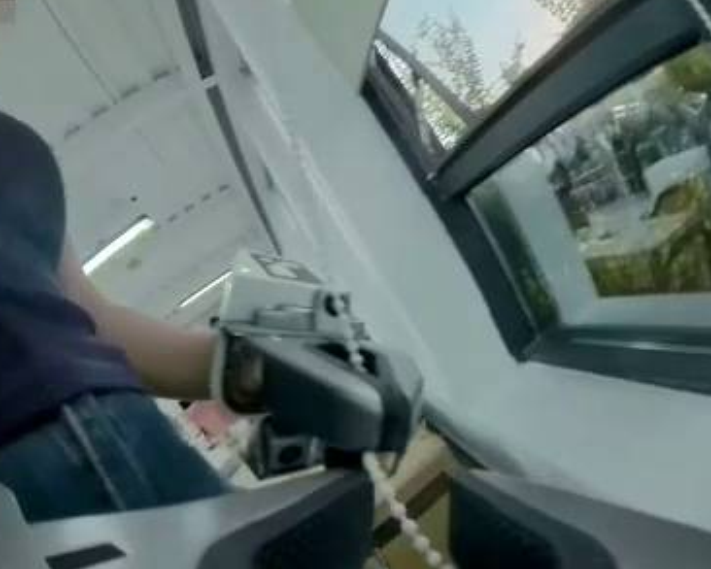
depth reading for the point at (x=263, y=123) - 172.0 centimetres
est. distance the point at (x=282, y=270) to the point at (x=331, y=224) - 148.2 centimetres
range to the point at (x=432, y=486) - 49.5 centimetres
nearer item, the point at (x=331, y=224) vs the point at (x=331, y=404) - the point at (x=331, y=404)
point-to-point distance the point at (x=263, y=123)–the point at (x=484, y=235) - 154.7 centimetres
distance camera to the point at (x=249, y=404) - 17.6 centimetres
